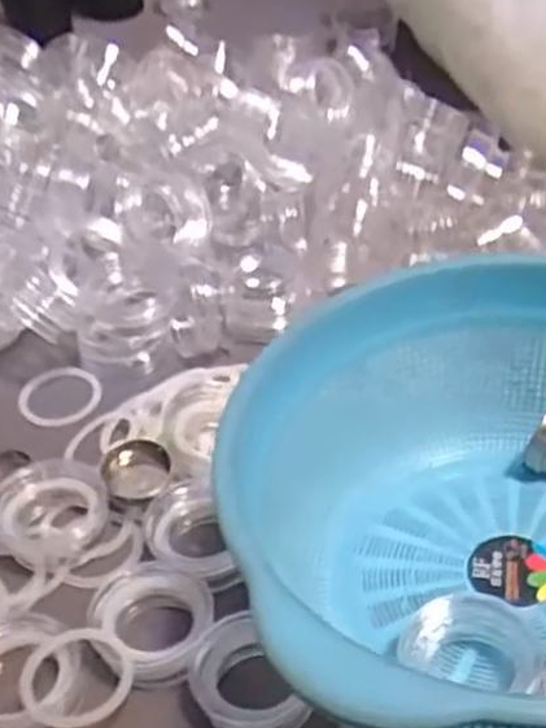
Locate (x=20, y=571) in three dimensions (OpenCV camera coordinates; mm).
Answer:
(-156, 129, 593)

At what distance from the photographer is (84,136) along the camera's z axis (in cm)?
91.5

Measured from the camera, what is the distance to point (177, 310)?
0.724 metres

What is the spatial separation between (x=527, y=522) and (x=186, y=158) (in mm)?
444

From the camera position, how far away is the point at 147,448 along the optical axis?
2.021 ft

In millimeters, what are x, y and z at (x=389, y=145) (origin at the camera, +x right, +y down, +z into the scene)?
(98, -177, 832)

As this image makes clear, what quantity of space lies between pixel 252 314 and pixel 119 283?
9.7 cm

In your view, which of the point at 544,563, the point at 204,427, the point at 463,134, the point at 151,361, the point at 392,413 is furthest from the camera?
the point at 463,134

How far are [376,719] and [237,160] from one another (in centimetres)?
55.3

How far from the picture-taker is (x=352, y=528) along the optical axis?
1.755 feet

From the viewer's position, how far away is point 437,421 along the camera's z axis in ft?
1.879

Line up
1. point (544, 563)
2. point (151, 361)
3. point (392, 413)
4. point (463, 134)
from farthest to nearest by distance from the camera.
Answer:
point (463, 134), point (151, 361), point (392, 413), point (544, 563)

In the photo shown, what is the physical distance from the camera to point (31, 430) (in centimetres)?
70.1

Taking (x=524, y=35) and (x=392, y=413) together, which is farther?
(x=524, y=35)

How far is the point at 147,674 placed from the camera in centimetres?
51.2

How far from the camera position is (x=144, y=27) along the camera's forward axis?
1180 millimetres

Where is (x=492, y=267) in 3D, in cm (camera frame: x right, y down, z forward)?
(12.1, -5.2, 53.7)

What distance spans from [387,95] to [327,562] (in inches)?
20.75

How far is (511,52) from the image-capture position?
2.740 feet

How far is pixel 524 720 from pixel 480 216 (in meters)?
0.498

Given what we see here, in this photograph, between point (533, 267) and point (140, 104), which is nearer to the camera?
point (533, 267)

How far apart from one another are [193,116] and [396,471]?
1.395 feet

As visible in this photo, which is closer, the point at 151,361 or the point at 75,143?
the point at 151,361
